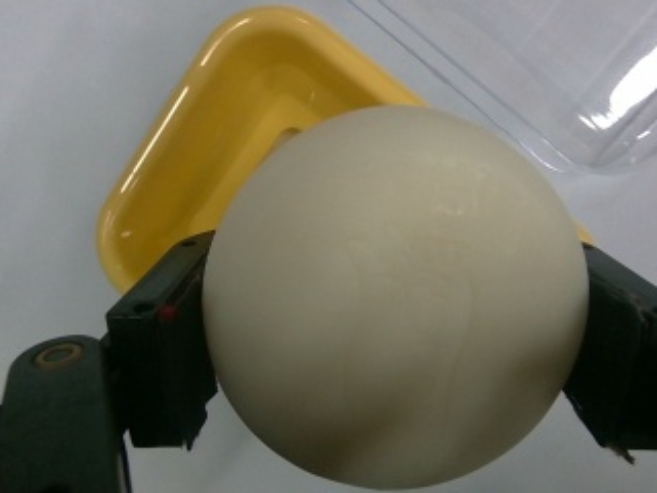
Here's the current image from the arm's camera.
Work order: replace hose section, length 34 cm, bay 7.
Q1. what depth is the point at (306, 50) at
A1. ~11.5 cm

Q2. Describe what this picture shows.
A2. A dark gripper holds a large cream-white ball above a glossy yellow tray on a pale surface, with a clear container at the upper right.

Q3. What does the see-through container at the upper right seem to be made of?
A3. Clear plastic

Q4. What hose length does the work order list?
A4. 34 cm

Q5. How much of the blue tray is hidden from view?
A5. The tray is yellow, not blue, and a good part of it is hidden.

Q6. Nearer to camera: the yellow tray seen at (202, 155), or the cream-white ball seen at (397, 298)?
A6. The cream-white ball

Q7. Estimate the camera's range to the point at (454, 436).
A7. ~7.5 cm

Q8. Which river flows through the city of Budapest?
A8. The Danube flows through Budapest.

